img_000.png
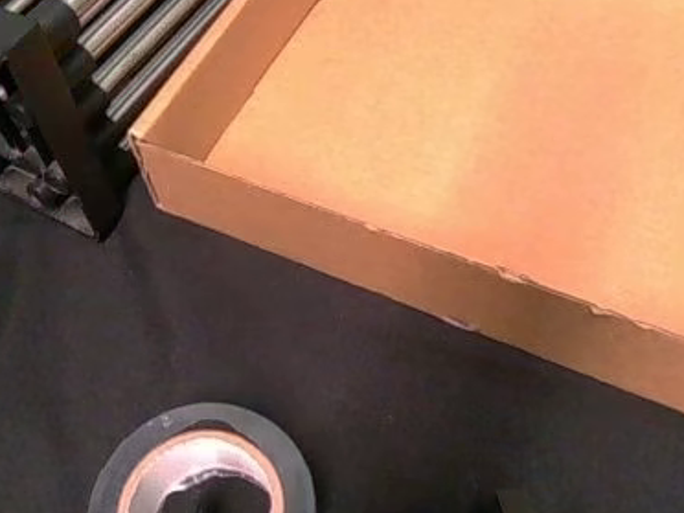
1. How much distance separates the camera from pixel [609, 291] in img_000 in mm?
Maybe 242 mm.
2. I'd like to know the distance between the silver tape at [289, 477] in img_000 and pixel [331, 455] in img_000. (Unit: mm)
It's about 19 mm.
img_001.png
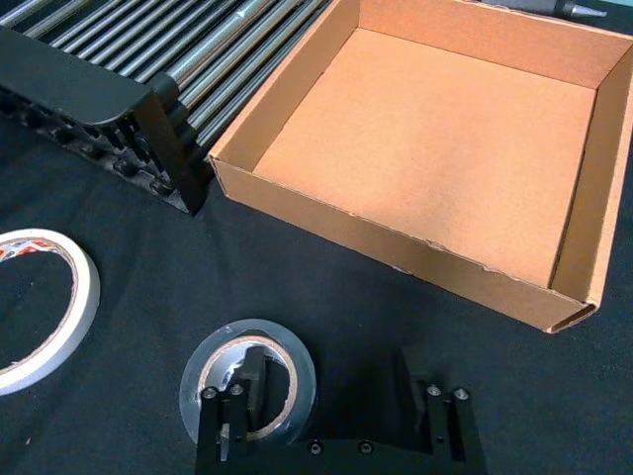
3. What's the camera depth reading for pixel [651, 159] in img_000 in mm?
Roughly 273 mm from the viewpoint.
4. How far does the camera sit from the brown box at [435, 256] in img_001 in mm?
187 mm or so.
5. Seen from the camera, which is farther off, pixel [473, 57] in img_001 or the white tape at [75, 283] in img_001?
I'd go with pixel [473, 57] in img_001.
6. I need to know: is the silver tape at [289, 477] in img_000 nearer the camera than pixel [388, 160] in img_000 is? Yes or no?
yes
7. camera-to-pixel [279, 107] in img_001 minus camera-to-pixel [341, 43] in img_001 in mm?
About -53 mm.
